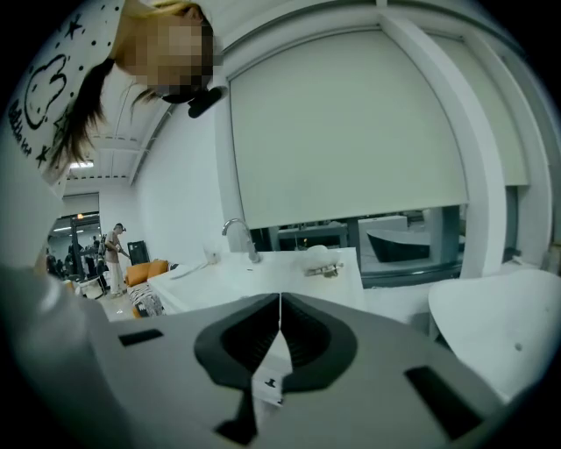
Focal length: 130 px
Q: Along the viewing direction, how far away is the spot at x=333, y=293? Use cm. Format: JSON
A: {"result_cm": 36.3}
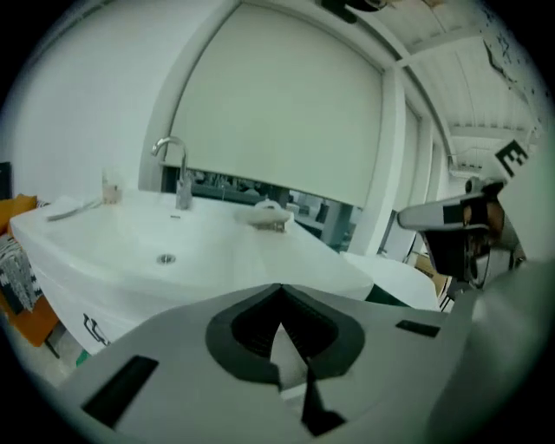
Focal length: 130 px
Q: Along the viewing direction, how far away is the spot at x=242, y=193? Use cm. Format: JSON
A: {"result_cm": 129.3}
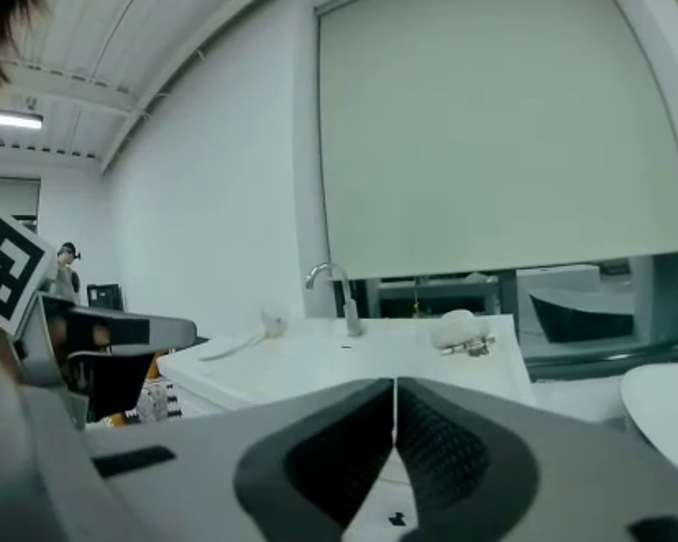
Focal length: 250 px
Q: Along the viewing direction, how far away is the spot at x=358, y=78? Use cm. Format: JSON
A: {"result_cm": 99.0}
